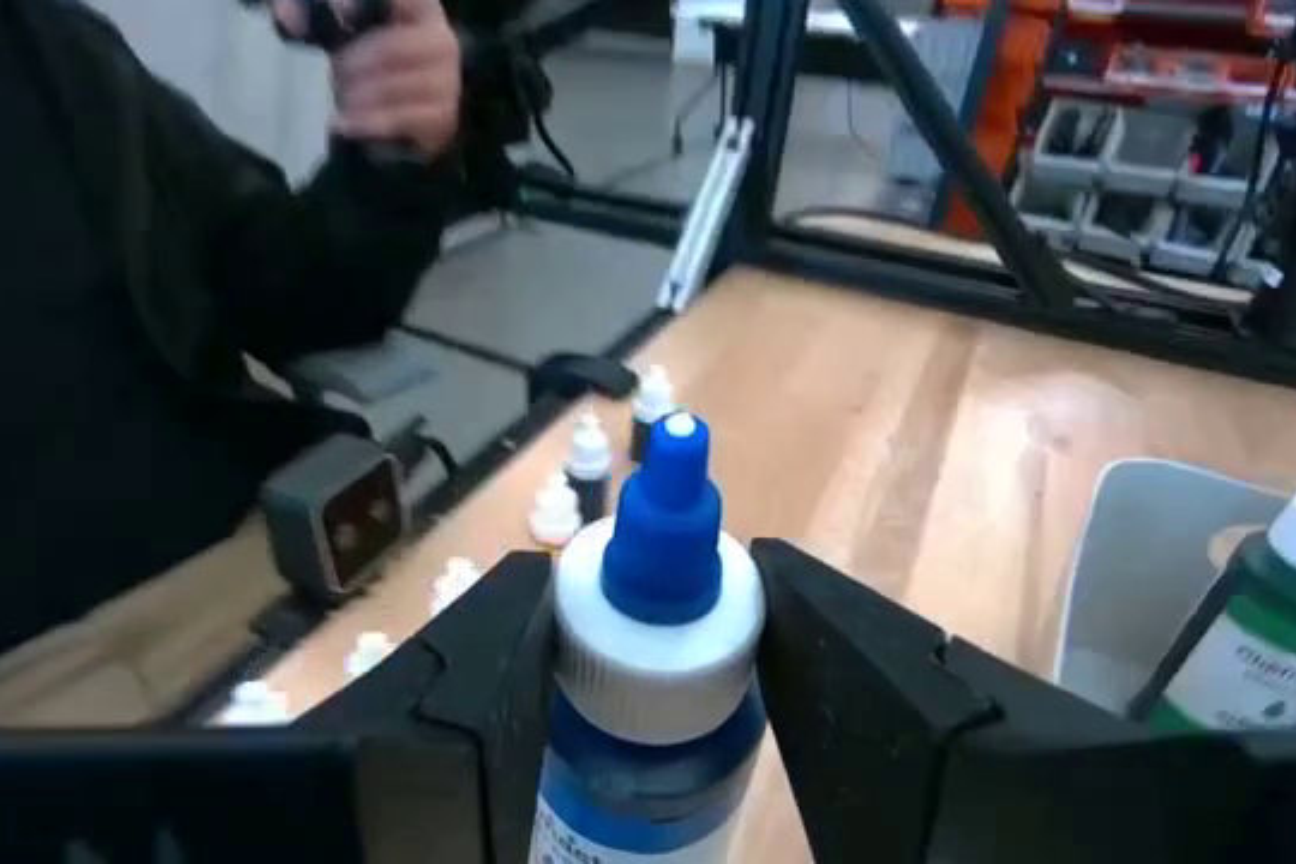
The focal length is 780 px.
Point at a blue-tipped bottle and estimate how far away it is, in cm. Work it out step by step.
Location: (656, 730)
Edge pixels: (560, 634), (753, 651)
Size in the image = √((753 - 560)² + (651 - 634)²) = 194 px
Real size ≈ 2.3 cm
Depth = focal length × real size / size in the image = 780 × 2.3 / 194 = 9.2 cm
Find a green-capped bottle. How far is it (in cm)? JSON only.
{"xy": [1249, 673], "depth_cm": 21.7}
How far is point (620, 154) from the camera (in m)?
3.785
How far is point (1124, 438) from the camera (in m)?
0.420
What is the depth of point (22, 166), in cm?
48.8
